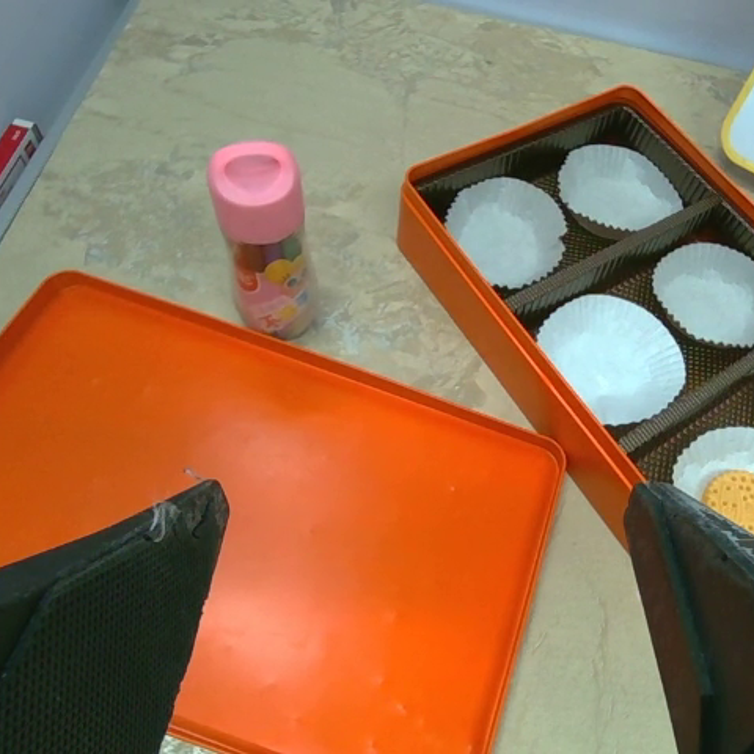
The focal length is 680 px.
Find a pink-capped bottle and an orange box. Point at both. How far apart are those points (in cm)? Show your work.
Pink-capped bottle: at (256, 189), depth: about 31.2 cm
Orange box: at (621, 456), depth: about 34.1 cm
Offset across the image: about 21.6 cm
Depth offset = 34.1 - 31.2 = 2.9 cm
Total distance = sqrt(offset across the image^2 + depth offset^2) = sqrt(21.6^2 + 2.9^2) = 21.8 cm
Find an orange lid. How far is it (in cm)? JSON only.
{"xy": [121, 399], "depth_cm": 37.4}
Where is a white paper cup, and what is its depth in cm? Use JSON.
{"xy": [611, 349], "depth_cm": 42.8}
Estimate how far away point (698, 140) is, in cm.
55.0
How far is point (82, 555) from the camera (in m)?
0.098
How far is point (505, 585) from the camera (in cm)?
35.9
